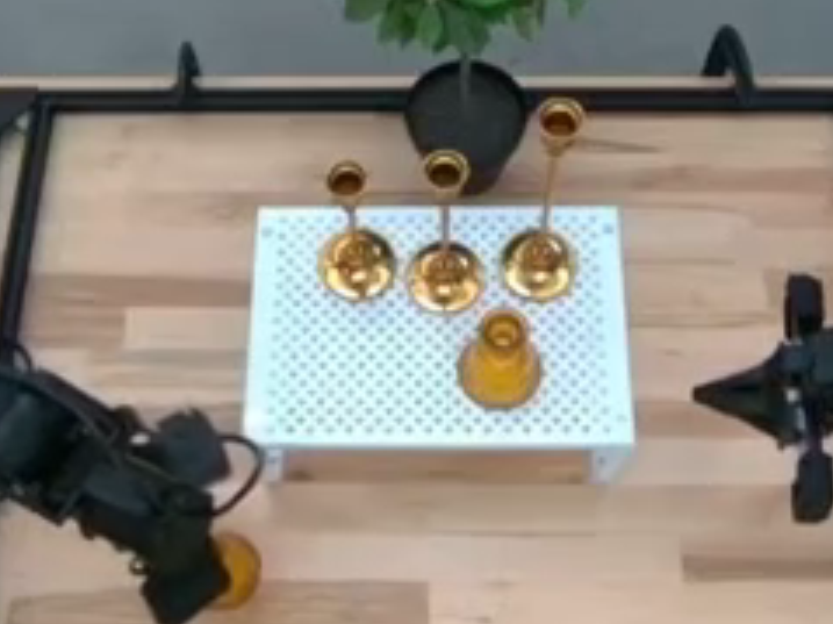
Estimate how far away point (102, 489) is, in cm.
67.9
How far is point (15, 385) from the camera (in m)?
0.705
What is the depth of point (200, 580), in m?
0.772
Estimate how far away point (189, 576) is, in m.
0.771
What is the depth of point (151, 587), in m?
0.782
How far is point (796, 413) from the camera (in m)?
0.849
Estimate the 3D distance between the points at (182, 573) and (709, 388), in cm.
42.2
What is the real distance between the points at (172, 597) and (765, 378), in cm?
47.0
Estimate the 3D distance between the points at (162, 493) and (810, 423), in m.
0.475
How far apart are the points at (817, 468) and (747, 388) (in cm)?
9.4
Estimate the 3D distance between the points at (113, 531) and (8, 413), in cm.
10.2
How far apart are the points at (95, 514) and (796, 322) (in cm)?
55.1
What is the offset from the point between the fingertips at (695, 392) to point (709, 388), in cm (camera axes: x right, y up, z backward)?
0.9, 0.4, 0.8
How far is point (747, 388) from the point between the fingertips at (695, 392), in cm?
4.1
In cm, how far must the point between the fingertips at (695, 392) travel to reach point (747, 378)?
4.2
